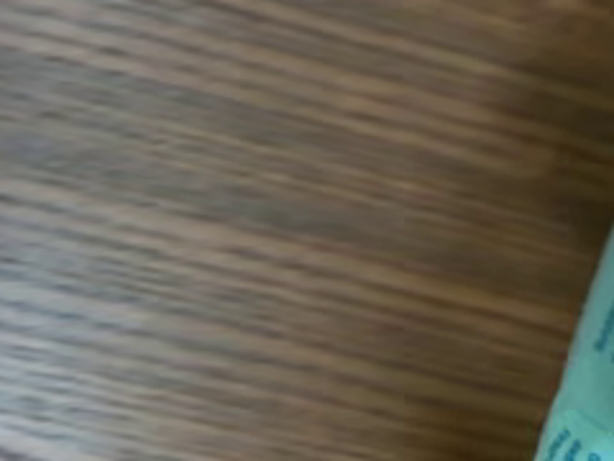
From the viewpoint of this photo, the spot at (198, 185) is 9.9 centimeters away.
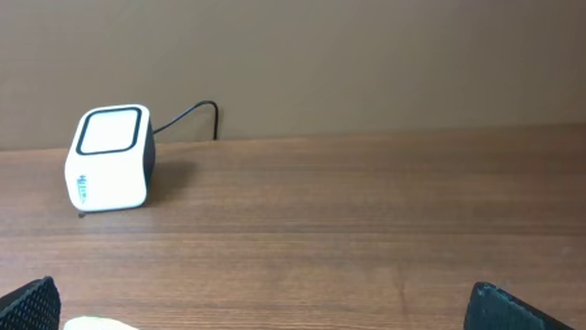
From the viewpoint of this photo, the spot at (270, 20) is 55.3 centimeters away.
